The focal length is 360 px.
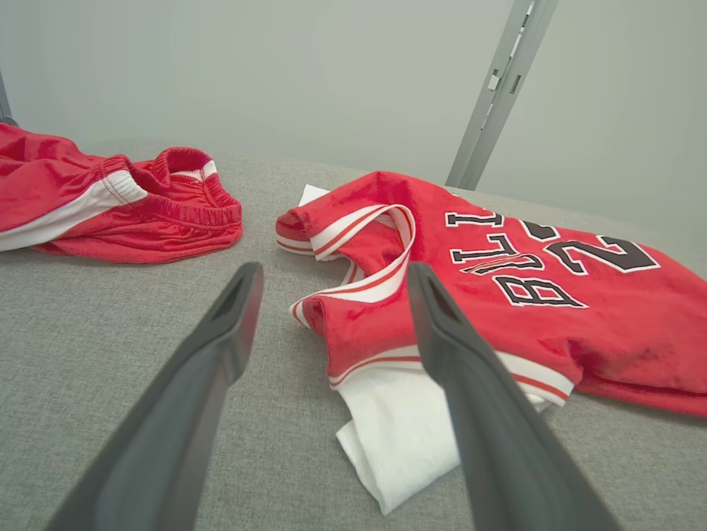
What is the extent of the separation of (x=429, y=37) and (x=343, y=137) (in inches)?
9.52

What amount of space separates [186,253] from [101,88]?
0.664 m

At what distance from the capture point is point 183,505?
59 mm

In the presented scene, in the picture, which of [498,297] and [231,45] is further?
[231,45]

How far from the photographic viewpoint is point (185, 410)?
63mm

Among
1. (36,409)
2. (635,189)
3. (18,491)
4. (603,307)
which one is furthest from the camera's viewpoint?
(635,189)

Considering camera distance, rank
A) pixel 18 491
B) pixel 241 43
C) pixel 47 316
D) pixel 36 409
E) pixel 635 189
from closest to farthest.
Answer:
pixel 18 491, pixel 36 409, pixel 47 316, pixel 241 43, pixel 635 189

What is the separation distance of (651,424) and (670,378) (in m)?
0.033

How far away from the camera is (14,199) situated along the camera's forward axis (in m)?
0.220

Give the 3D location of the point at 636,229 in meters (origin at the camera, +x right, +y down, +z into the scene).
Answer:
(0.411, -0.052, 0.544)

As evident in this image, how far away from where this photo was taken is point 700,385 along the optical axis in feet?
0.813

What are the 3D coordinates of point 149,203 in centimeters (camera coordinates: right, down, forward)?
(-15.2, -4.6, 25.3)

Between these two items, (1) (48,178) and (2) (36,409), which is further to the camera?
(1) (48,178)

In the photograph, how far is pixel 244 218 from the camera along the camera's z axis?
32.2cm

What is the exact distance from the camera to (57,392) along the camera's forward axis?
0.173 metres

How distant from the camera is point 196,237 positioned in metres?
0.266

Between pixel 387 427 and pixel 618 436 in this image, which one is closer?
pixel 387 427

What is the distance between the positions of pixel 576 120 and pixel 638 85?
0.404 feet

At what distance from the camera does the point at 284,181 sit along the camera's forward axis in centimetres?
40.3

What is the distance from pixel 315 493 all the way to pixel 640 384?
21.7 cm

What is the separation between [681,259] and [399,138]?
50.6 cm

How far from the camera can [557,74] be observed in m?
0.708

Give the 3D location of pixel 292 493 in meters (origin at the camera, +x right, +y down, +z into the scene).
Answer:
(-0.029, 0.110, 0.172)
